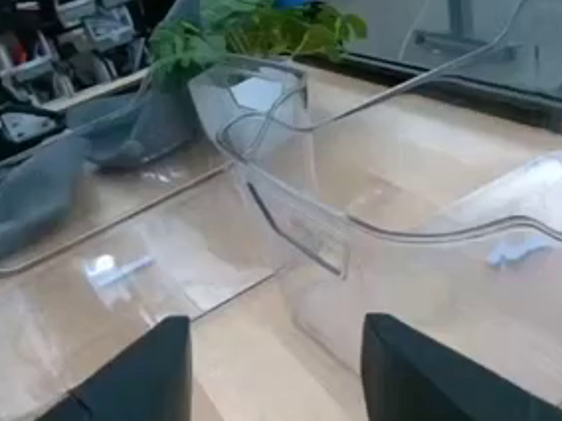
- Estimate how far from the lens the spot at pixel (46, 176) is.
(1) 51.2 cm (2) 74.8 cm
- (1)
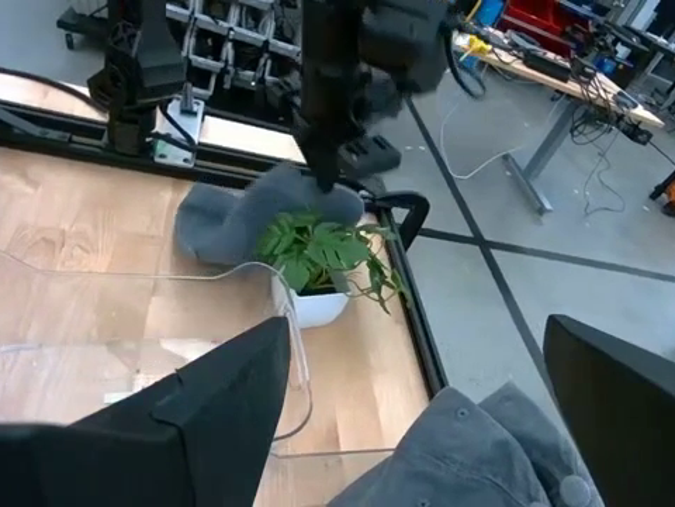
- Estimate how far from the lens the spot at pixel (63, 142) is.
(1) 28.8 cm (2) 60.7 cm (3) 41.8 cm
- (2)
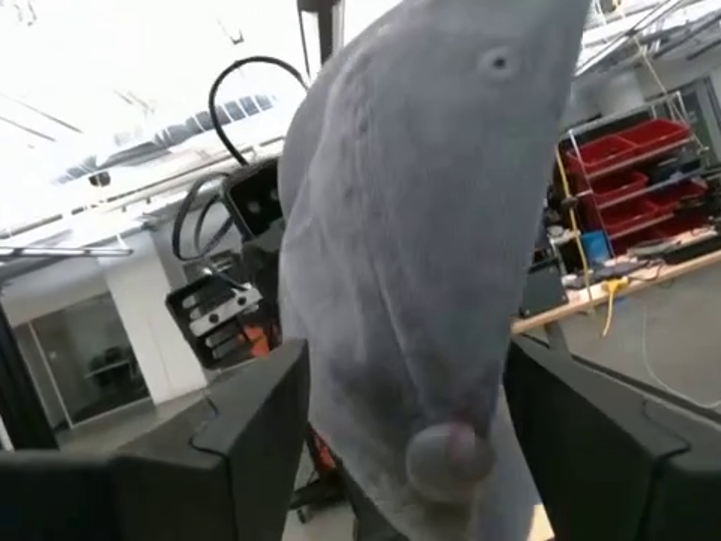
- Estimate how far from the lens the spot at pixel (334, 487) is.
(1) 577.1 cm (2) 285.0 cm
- (2)
